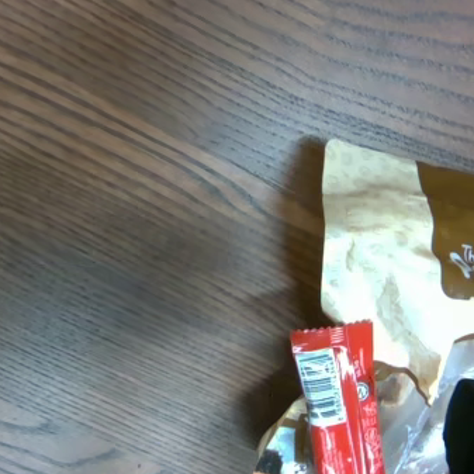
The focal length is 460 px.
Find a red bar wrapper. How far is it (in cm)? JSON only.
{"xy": [331, 349], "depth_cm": 18.8}
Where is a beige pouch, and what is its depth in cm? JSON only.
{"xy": [462, 258], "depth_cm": 18.6}
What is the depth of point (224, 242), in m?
0.22
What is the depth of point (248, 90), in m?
0.21
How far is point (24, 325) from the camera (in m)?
0.23
